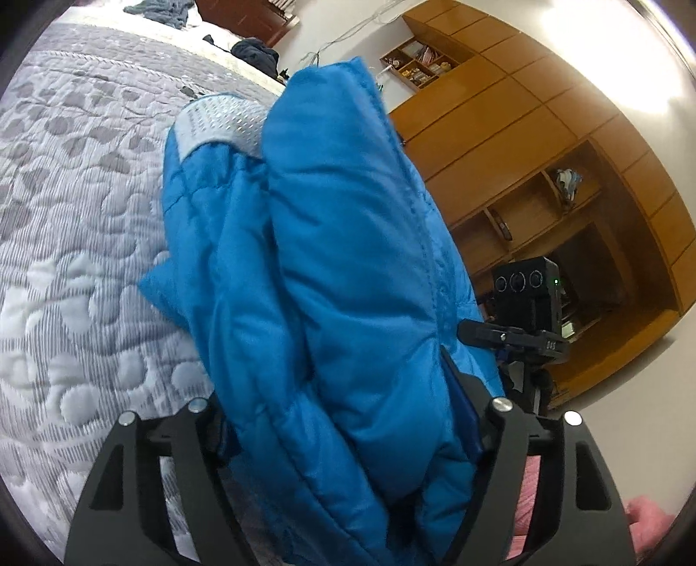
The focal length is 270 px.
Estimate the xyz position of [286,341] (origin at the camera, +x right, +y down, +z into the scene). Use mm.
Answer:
(-18, 15, 74)

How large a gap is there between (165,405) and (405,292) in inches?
4.52

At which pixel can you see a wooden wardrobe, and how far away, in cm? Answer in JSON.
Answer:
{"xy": [543, 144], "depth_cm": 122.9}

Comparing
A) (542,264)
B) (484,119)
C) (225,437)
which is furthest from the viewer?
(484,119)

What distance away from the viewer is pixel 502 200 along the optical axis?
151.6cm

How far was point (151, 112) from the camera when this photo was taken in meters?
0.15

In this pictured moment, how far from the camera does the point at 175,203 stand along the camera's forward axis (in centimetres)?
8.1

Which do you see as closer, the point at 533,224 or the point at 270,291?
the point at 270,291

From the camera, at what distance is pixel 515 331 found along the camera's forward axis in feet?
0.62

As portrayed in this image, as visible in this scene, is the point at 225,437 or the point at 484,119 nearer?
the point at 225,437

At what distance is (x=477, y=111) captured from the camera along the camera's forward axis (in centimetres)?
146.1

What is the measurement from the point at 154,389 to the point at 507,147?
77.57 inches

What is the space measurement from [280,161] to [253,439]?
8.9cm

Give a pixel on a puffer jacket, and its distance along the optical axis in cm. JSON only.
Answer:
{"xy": [339, 270], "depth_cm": 7.7}

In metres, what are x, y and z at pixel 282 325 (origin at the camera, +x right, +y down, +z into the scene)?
(-0.020, 0.011, 0.075)

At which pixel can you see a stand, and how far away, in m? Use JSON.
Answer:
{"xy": [527, 296], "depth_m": 0.246}

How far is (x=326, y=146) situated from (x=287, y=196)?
20 millimetres

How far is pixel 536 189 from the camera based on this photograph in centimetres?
149.0

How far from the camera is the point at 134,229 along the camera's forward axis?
11.7cm

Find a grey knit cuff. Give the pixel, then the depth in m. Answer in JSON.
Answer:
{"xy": [217, 124], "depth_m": 0.088}

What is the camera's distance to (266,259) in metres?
0.08

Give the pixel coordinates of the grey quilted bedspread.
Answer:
(73, 227)
